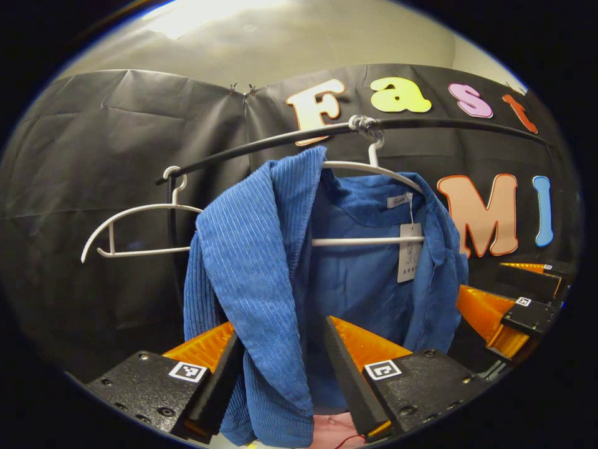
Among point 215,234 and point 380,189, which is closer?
point 215,234

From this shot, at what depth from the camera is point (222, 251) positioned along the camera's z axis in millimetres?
133

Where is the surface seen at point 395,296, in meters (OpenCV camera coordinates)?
(0.136, 0.112, 0.239)

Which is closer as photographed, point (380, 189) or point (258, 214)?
point (258, 214)

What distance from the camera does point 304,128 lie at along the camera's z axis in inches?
27.40

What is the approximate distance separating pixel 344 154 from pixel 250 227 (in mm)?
576

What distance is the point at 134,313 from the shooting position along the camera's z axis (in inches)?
14.42

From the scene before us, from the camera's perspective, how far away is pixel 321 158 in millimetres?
180

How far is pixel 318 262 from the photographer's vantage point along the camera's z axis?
21.9 cm

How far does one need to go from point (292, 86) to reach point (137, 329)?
123.7cm

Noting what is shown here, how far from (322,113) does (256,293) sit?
760mm

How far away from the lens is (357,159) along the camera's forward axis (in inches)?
23.37

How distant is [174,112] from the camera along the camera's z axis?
517 millimetres

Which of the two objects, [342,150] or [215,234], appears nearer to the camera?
[215,234]

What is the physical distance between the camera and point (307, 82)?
2.280ft

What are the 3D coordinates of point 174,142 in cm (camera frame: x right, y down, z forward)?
(-41.5, -32.0, 52.5)

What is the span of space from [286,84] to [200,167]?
807 mm

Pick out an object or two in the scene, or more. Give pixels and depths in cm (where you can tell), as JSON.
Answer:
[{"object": "empty hanger", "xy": [135, 215]}, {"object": "blue shirt", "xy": [260, 268], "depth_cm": 13.1}, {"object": "white hanger", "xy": [379, 169]}, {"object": "rail", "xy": [446, 123]}]
